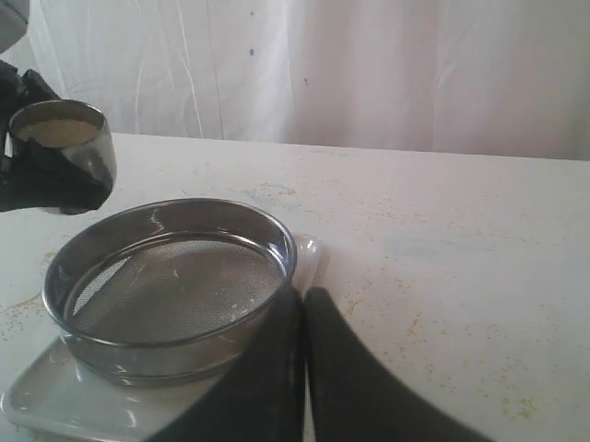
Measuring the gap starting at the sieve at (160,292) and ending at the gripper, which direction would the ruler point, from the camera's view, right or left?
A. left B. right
B. right

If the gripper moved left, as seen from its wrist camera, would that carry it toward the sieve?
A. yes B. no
A. yes

